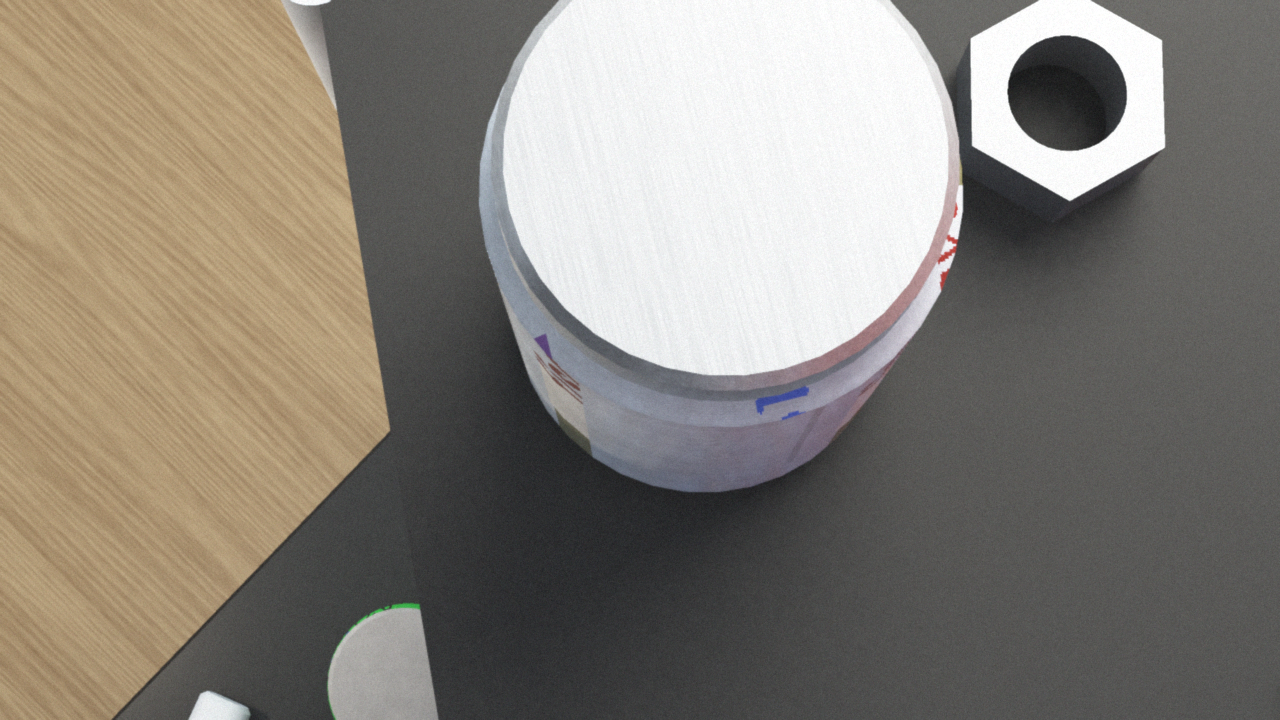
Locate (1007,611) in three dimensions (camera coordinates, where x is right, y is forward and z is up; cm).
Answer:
(7.4, 44.3, -5.1)

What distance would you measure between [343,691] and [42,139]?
0.937 metres

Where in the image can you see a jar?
(718, 224)

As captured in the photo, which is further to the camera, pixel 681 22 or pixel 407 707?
pixel 407 707

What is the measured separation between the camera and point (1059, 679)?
441mm

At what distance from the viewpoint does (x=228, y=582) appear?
5.487ft

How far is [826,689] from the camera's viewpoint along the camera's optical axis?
44.1 cm

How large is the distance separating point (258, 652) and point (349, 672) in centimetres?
12.6

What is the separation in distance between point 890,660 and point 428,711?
50.1cm

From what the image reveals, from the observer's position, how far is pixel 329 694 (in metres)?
0.918

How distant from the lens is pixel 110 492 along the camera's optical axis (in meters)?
1.684

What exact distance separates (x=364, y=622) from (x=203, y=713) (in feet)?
0.424

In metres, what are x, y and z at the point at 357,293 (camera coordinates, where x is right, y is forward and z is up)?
(-0.221, 1.709, 0.052)

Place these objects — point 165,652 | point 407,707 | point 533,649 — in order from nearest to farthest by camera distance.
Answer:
point 533,649 < point 407,707 < point 165,652

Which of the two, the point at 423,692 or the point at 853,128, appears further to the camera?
the point at 423,692

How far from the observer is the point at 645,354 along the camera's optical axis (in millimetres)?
322

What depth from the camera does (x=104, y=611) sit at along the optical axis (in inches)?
65.71

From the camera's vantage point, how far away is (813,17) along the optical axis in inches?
13.02
